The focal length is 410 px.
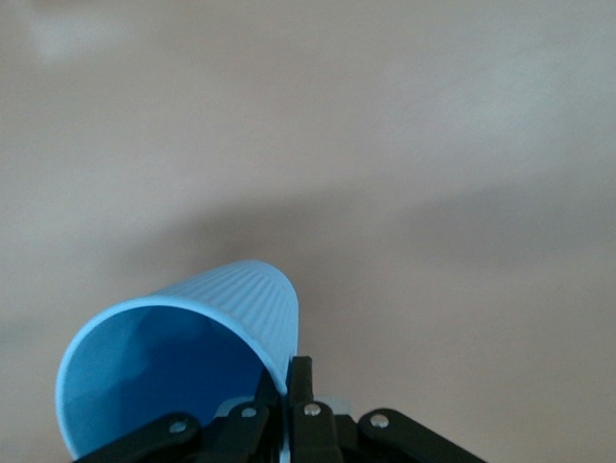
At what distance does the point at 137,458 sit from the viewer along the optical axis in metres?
0.10

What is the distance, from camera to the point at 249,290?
0.19 m

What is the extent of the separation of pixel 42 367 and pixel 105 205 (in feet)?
0.77

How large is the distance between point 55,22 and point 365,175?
14.05 inches

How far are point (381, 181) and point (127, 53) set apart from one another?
0.29 m

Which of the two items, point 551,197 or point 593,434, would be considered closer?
point 551,197

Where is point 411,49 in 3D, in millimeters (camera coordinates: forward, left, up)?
(378, -98, 172)

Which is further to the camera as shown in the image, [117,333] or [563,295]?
[563,295]

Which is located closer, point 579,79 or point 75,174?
point 579,79

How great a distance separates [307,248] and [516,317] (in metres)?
0.23

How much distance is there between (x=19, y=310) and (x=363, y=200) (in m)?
0.45

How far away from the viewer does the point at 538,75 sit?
1.198 feet

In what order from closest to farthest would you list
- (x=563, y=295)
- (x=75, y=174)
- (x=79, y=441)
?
(x=79, y=441) < (x=563, y=295) < (x=75, y=174)

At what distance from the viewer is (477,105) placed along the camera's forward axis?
0.38 m

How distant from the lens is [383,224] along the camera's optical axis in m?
0.41

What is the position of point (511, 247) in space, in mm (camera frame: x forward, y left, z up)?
(398, -203, -16)

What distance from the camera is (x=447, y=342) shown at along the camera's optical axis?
42.6 centimetres

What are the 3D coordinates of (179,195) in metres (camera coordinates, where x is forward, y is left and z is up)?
(0.440, 0.139, 0.039)

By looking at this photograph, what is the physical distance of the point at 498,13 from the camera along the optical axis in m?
0.36

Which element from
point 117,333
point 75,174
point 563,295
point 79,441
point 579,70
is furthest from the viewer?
point 75,174

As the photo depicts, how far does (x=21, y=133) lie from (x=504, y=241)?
0.53 m

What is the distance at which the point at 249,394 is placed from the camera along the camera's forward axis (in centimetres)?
21.7

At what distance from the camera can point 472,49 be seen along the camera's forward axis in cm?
37.0
